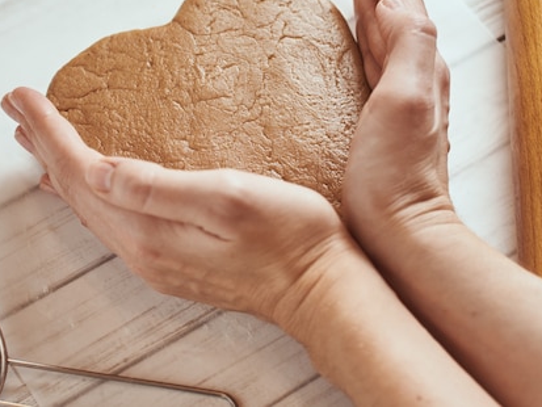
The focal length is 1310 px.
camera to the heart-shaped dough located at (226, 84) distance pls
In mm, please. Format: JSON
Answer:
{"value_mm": 680}
